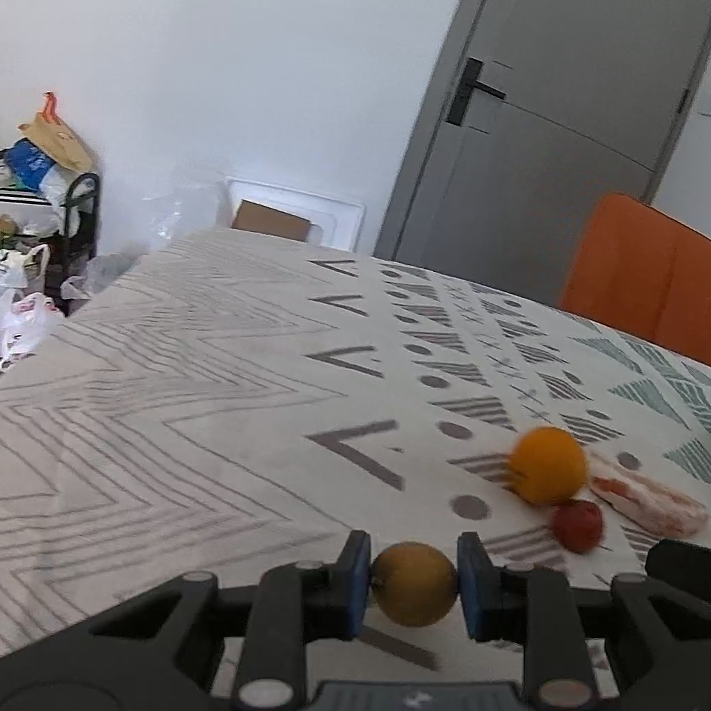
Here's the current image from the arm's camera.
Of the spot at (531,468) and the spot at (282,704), the spot at (531,468) is lower.
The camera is 14 cm above the table.
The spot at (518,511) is 0 cm above the table.
